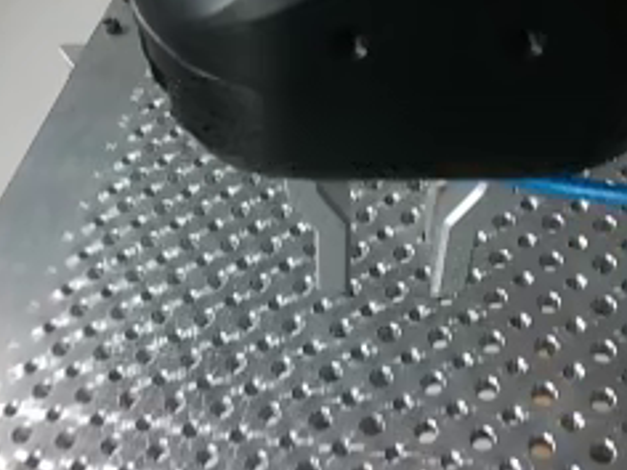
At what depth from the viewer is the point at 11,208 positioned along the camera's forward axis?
0.41m

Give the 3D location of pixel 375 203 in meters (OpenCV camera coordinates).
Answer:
(0.028, -0.014, 0.364)

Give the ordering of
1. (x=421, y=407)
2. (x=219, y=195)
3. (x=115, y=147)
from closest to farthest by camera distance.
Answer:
(x=421, y=407) < (x=219, y=195) < (x=115, y=147)

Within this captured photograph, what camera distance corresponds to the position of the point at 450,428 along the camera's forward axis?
28.9 centimetres

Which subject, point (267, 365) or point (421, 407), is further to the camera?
point (267, 365)

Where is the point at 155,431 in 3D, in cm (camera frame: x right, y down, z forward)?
(-6.1, 7.6, 31.4)

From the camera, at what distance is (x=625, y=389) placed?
0.28 meters

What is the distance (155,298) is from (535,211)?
0.553 ft

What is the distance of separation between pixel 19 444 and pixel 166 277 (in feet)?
0.30

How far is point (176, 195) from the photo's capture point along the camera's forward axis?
39.1 cm

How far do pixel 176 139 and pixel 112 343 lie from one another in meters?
0.12

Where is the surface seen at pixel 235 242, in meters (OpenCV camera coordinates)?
(-0.036, 0.004, 0.368)

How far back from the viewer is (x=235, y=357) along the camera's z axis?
1.075 ft

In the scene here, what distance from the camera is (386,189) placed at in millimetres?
368

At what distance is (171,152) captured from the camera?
0.41 metres

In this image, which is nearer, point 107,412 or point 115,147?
point 107,412

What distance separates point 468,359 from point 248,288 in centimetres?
10.0

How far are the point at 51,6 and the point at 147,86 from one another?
1536mm

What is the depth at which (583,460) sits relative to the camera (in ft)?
0.90

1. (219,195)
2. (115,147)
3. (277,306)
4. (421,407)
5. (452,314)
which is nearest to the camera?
(421,407)

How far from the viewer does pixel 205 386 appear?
32.4 centimetres

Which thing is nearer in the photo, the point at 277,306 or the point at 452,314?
the point at 452,314
